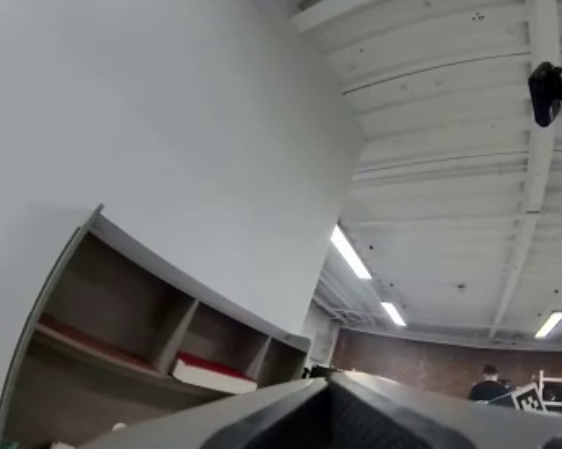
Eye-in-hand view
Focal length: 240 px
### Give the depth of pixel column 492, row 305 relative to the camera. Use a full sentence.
Pixel column 492, row 305 sits 278 cm from the camera.

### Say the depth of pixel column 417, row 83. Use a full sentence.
The z-distance from the camera to pixel column 417, row 83 is 127 cm.

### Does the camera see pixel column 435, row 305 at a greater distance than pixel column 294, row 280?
Yes

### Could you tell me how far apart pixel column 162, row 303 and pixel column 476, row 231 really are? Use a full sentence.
The vector from pixel column 162, row 303 to pixel column 476, row 231 has a length of 257 cm.

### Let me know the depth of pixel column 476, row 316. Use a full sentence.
The camera is separated from pixel column 476, row 316 by 324 cm.

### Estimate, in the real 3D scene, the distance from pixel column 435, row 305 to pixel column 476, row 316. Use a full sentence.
From pixel column 435, row 305 to pixel column 476, row 316 it is 82 cm.

